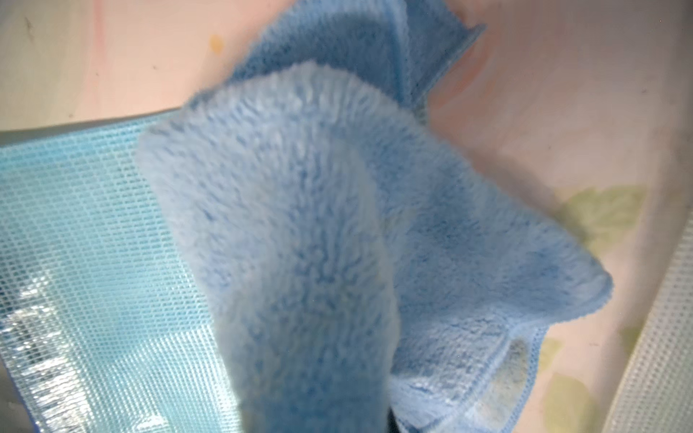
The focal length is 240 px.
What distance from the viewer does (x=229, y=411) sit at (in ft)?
0.451

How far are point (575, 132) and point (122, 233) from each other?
195mm

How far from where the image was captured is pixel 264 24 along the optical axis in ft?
0.313

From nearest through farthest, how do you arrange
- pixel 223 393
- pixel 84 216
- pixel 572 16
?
pixel 572 16
pixel 84 216
pixel 223 393

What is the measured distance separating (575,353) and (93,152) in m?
0.236

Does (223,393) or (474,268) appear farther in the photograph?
(223,393)

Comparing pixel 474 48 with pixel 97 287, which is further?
pixel 97 287

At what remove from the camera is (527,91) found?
0.312ft

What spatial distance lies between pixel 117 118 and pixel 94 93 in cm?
1.5

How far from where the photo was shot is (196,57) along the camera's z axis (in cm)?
10.2

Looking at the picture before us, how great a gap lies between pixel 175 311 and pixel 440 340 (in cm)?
12.3

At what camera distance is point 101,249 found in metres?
0.111

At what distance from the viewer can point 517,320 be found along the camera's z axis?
10.0 cm

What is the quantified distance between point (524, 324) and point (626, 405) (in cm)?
8.0

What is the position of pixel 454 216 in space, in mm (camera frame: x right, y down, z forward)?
(41, -1, 92)

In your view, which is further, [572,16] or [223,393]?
[223,393]

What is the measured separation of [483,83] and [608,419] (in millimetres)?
166

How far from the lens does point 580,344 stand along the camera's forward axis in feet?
0.380

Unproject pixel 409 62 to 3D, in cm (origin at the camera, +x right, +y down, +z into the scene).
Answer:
(2.3, -5.3, 8.7)

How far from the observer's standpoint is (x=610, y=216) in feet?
0.335

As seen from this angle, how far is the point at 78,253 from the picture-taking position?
117mm

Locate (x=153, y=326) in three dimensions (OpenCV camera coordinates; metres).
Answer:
(-0.094, 0.048, 0.119)

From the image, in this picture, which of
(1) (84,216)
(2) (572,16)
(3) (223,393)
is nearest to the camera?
(2) (572,16)
